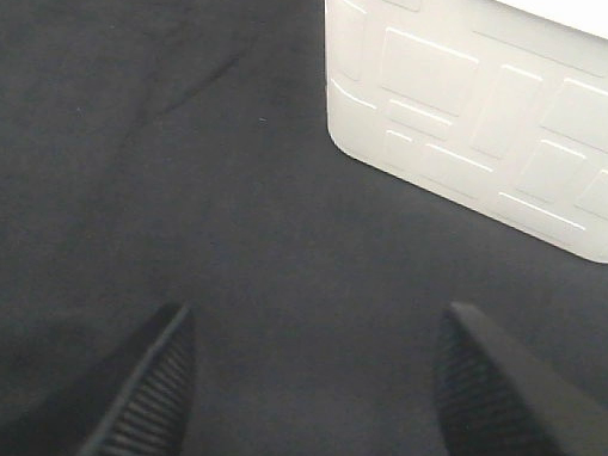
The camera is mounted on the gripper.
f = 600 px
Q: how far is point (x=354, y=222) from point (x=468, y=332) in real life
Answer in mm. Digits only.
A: 282
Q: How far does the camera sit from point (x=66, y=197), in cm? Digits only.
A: 38.7
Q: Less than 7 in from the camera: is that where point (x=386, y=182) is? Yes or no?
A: no
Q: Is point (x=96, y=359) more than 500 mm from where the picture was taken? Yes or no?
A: no
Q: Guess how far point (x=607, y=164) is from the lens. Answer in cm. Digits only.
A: 27.8
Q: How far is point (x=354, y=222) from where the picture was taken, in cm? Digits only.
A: 38.4
